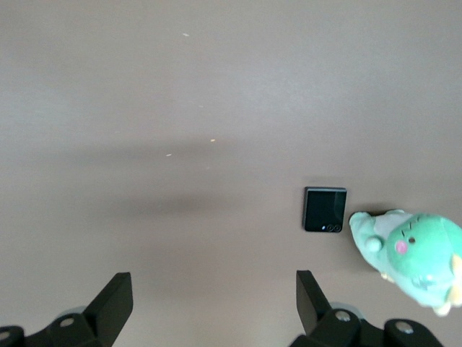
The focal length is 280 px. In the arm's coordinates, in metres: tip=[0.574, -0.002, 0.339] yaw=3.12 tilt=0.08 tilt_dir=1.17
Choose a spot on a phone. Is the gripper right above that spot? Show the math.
Phone: pixel (325, 202)
Where the gripper would land: (230, 171)
Error right in the picture ~ 0.170 m
Error up in the picture ~ -0.057 m
Picture right, in the arm's axes = (cos(yaw), sin(yaw)) = (cos(3.12), sin(3.12)) = (-1.000, 0.022)
Picture up, in the arm's axes = (-sin(yaw), cos(yaw)) = (-0.022, -1.000)
Move = error right * picture right + error up * picture up = 0.170 * (-1.000, 0.022) + (-0.057) * (-0.022, -1.000) = (-0.169, 0.061) m
Goal = tip + move = (0.574, -0.002) + (-0.169, 0.061) = (0.405, 0.059) m
Distance to move = sqrt((-0.169)**2 + 0.061**2) = 0.180 m
Lined up (within 0.02 m)? 0.180 >= 0.02, so no
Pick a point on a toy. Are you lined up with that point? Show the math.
Toy: pixel (414, 249)
Where the gripper would land: (230, 171)
Error right in the picture ~ 0.243 m
Error up in the picture ~ -0.078 m
Picture right, in the arm's axes = (cos(yaw), sin(yaw)) = (cos(3.12), sin(3.12)) = (-1.000, 0.022)
Picture up, in the arm's axes = (-sin(yaw), cos(yaw)) = (-0.022, -1.000)
Move = error right * picture right + error up * picture up = 0.243 * (-1.000, 0.022) + (-0.078) * (-0.022, -1.000) = (-0.241, 0.083) m
Goal = tip + move = (0.574, -0.002) + (-0.241, 0.083) = (0.333, 0.081) m
Distance to move = sqrt((-0.241)**2 + 0.083**2) = 0.255 m
Lined up (within 0.02 m)? 0.255 >= 0.02, so no
